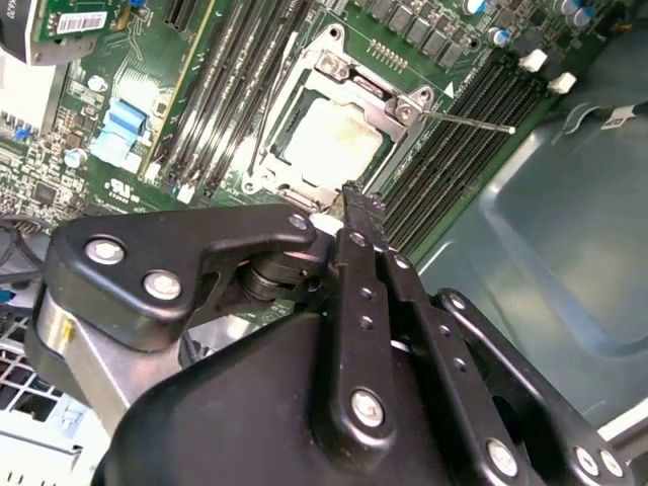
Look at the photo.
[request] Please tell me the depth of point (525, 342) as seen from the camera.
Options: 16.5 cm | 70.6 cm | 34.1 cm | 8.0 cm
[reply] 16.5 cm
[request] Please tell me the depth of point (37, 461) as seen from the camera.
Options: 23.6 cm | 51.2 cm
[reply] 23.6 cm
[request] Please tell me the depth of point (593, 71) as seen from the camera.
Options: 20.0 cm | 11.2 cm
[reply] 20.0 cm
